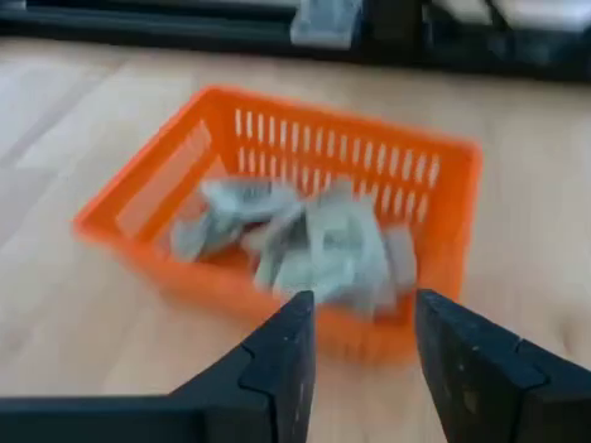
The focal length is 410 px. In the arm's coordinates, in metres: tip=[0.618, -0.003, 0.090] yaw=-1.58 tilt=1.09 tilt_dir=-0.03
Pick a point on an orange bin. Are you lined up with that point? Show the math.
Orange bin: at (240, 133)
Going straight down, the gripper lands at: (342, 408)
Gap right in the image ≈ -0.056 m
Gap up in the image ≈ 0.138 m
Image right, in the arm's axes = (cos(yaw), sin(yaw)) = (cos(-1.58), sin(-1.58)) = (-0.009, -1.000)
Image up, in the arm's axes = (-sin(yaw), cos(yaw)) = (1.000, -0.009)
Move = gap right × image right + gap up × image up = -0.056 × (-0.009, -1.000) + 0.138 × (1.000, -0.009) = (0.139, 0.055) m
Goal = tip + move = (0.618, -0.003) + (0.139, 0.055) = (0.757, 0.052) m
Length of the move = √(0.139² + 0.055²) = 0.149 m
Lined up (within 0.02 m)? 0.149 ≥ 0.02, so no
